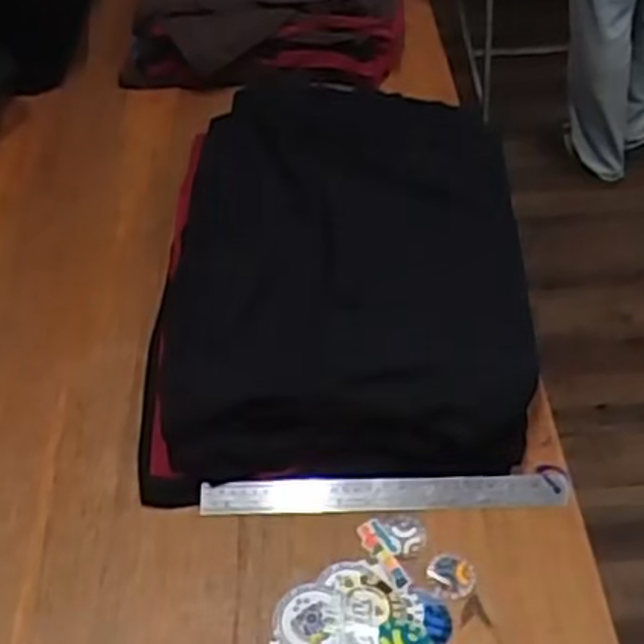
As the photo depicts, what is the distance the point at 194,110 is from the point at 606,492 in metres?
1.035

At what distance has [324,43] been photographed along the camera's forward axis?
1.212 m

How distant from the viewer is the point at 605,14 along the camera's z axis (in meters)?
2.025

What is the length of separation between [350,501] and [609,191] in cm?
162.8

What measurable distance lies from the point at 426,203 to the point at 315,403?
33.0cm

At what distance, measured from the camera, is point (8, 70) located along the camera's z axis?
1156mm

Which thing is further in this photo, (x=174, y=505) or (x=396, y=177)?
(x=396, y=177)

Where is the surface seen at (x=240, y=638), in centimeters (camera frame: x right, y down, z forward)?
(-6.6, 25.7, 74.8)

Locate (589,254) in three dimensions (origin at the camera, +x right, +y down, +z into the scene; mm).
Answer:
(606, -154, 2055)

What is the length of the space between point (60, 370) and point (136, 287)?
0.129 m

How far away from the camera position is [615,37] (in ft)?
6.838

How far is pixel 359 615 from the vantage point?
0.748 metres

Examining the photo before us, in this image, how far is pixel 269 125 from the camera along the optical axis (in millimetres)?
1063

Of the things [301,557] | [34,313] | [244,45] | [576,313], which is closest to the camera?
[301,557]

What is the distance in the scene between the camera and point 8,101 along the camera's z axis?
1.191m

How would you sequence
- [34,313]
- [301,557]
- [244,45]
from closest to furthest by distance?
[301,557]
[34,313]
[244,45]

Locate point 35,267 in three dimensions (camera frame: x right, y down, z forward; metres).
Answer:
(-0.329, -0.063, 1.053)

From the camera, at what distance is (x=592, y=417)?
5.899 feet

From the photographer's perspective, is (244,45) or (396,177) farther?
(244,45)

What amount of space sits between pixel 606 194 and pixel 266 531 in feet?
5.424

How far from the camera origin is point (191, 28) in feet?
3.919

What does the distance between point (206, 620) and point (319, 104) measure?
0.616 metres

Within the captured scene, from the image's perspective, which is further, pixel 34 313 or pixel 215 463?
pixel 34 313
